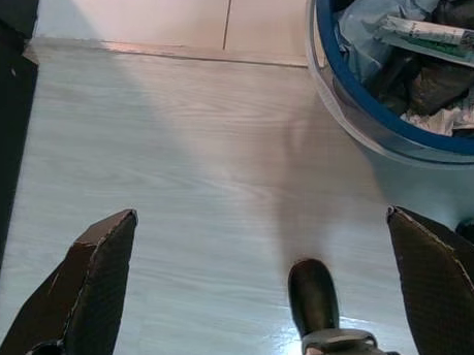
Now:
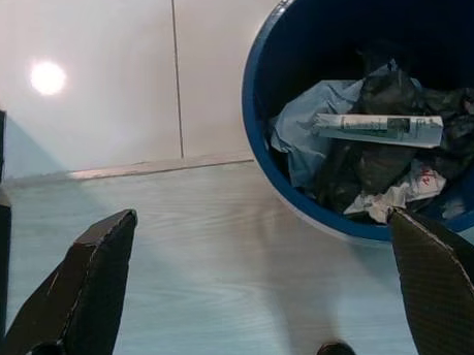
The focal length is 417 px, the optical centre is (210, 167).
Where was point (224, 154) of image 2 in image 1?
[267, 54]
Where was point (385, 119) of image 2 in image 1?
[461, 32]
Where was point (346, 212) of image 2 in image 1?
hidden
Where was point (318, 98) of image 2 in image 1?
[391, 0]
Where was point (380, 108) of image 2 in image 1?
[456, 22]
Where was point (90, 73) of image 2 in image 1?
out of view
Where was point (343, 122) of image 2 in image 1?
[413, 29]
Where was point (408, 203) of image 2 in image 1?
[454, 130]
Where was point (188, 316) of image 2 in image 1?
[197, 206]
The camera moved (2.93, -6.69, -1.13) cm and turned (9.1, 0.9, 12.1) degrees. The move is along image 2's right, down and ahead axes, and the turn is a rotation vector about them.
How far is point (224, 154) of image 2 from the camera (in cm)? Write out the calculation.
Same point in image 1: (267, 54)
Lens distortion: small
With the camera's turn undone = (267, 54) rotated by (-9.1, -0.9, -12.1) degrees = (241, 114)
Shift in y = 114 - 154 = -40 px
Pixels from centre = 114 - 167 = -53 px
Depth = (focal length * move down - pixels from centre * move ahead) / shift = (417 * (-6.69) - (-53) * (-1.13)) / (-40) = (-2789.73 - 59.89) / (-40) = -2849.62 / (-40) = 71.2 cm
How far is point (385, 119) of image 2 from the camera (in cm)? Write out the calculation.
Same point in image 1: (461, 32)
Lens distortion: small
With the camera's turn undone = (461, 32) rotated by (-9.1, -0.9, -12.1) degrees = (416, 57)
Shift in y = 57 - 119 = -62 px
Pixels from centre = 57 - 167 = -110 px
Depth = (focal length * move down - pixels from centre * move ahead) / shift = (417 * (-6.69) - (-110) * (-1.13)) / (-62) = (-2789.73 - 124.3) / (-62) = -2914.03 / (-62) = 47.0 cm
